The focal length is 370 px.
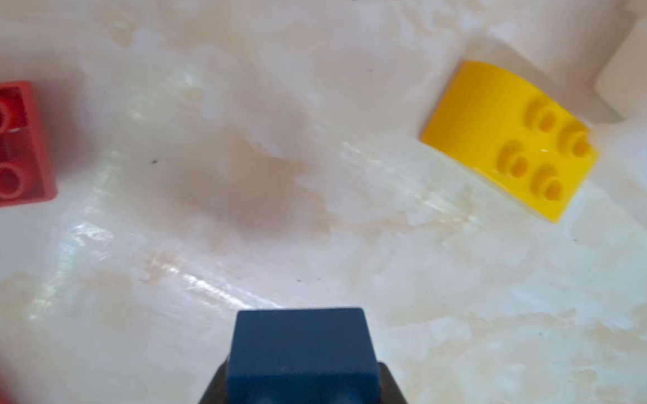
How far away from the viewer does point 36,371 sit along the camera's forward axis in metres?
0.136

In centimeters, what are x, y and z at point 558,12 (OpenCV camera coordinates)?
(8.6, -6.6, 13.8)

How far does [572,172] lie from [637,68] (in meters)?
0.042

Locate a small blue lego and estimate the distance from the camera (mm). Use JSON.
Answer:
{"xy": [301, 361], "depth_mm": 80}

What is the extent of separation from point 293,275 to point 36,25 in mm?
115

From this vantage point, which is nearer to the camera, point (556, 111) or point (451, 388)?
point (556, 111)

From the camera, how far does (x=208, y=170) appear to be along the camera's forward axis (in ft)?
0.420

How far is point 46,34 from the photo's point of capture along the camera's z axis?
106mm

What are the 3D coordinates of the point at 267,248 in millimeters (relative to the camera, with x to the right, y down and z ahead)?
(-22, 16, 141)

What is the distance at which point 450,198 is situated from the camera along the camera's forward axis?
0.497ft

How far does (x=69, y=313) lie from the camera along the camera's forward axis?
0.132 meters

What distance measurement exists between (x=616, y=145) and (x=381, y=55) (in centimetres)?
7.8

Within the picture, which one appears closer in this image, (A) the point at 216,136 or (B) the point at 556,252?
(A) the point at 216,136

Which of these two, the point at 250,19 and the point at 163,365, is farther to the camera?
the point at 163,365

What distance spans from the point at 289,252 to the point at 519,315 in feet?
0.354

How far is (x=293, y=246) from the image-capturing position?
143 millimetres

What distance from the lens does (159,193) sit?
0.127 m

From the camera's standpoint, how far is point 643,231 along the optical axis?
17.6 centimetres
